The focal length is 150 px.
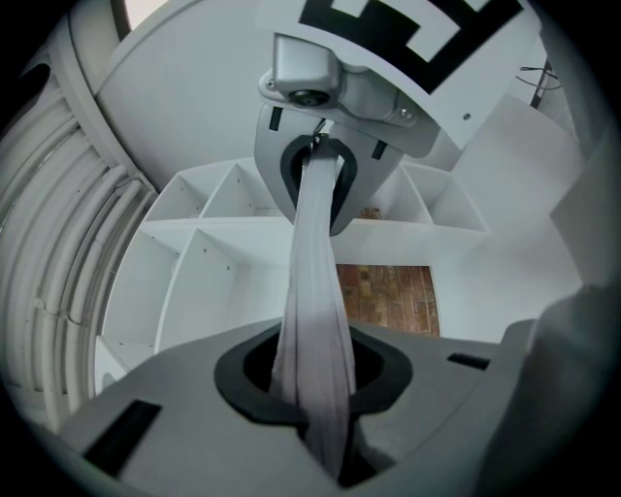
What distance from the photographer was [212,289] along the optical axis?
0.37 meters

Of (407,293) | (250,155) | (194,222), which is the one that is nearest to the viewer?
(194,222)

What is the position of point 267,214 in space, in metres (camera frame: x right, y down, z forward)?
(-0.191, -0.148, 0.634)

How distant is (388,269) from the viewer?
0.56 meters

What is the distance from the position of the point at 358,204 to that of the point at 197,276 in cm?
39.9

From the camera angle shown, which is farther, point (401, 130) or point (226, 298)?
point (226, 298)

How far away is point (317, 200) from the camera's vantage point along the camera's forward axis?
0.318 feet

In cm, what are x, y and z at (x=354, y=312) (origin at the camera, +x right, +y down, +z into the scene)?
(16.0, 23.3, 49.0)

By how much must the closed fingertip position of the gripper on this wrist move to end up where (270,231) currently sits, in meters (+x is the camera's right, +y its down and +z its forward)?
(-0.097, -0.088, 0.210)

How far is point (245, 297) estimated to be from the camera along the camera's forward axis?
0.46 meters

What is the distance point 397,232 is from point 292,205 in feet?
0.95

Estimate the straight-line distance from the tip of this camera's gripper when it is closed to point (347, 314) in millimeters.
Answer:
439

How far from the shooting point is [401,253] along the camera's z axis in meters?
0.41

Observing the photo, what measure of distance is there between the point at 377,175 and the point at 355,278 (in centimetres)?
51.2

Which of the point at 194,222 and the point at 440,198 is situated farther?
the point at 440,198

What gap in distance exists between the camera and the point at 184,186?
1.695 ft

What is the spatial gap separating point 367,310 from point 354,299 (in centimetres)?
6.1

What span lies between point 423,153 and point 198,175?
0.73 metres

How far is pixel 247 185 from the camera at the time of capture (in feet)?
1.77

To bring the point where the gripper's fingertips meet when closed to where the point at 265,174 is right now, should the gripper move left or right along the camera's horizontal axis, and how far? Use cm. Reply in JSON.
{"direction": "left", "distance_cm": 4.2}

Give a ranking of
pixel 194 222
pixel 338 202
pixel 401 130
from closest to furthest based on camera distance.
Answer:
pixel 401 130 < pixel 338 202 < pixel 194 222

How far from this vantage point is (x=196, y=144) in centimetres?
66.3

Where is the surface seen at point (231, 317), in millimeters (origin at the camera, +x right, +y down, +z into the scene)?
(-260, 235, 426)

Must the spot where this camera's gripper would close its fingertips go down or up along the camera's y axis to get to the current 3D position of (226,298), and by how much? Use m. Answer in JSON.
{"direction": "down", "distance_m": 0.118}

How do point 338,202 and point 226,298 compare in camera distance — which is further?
point 226,298

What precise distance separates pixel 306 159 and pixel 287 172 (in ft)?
0.07

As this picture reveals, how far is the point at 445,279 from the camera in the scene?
41.1 centimetres
